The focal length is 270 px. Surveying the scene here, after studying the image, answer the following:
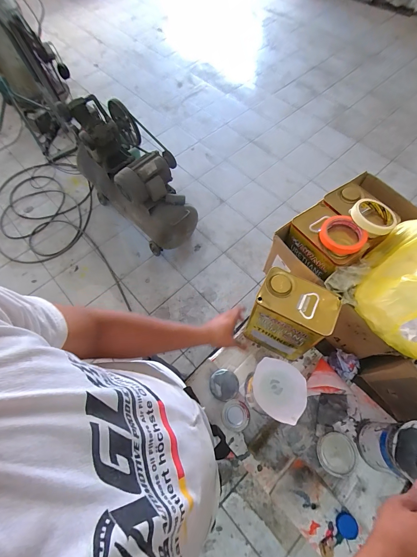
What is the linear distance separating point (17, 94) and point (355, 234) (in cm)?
228.0

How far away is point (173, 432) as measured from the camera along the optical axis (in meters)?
0.344

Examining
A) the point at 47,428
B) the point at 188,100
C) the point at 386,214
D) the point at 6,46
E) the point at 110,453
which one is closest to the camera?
the point at 47,428

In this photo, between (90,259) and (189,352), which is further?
(90,259)

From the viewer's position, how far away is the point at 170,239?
1.490m

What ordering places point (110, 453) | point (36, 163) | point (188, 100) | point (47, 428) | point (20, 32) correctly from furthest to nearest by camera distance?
point (188, 100), point (36, 163), point (20, 32), point (110, 453), point (47, 428)

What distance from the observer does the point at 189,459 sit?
34.2 cm

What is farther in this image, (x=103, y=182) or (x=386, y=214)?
(x=103, y=182)

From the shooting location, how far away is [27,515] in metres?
0.170

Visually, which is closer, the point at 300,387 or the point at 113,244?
the point at 300,387

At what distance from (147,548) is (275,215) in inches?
74.65

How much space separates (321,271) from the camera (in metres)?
0.667

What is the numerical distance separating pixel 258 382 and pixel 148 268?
1255mm

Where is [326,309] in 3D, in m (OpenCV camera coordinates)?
(0.249, 0.066, 0.560)

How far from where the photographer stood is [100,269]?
1.680 m

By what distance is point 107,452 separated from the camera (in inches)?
9.86

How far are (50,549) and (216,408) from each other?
576mm

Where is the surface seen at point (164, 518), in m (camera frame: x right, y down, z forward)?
(-0.041, 0.228, 0.253)

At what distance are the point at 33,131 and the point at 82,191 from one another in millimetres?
617

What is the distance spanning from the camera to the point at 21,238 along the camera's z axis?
1685 millimetres

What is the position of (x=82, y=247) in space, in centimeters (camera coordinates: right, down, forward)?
(-81.1, -20.2, 171.6)

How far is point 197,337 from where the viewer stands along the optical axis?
561 millimetres

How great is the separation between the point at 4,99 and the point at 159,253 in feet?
5.437
